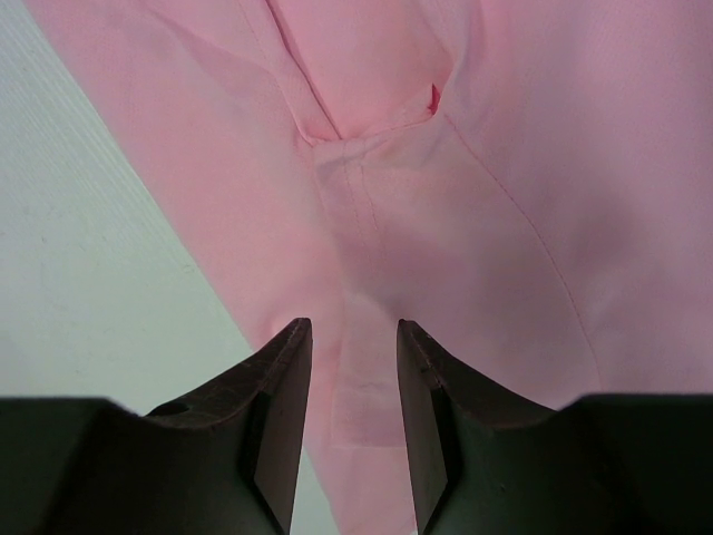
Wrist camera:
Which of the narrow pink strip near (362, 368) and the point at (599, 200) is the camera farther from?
the narrow pink strip near (362, 368)
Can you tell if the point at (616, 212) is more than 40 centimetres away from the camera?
no
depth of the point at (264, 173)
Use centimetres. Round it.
19 centimetres
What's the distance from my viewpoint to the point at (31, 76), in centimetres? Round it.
19 centimetres
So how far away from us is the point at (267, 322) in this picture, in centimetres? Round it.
23 centimetres
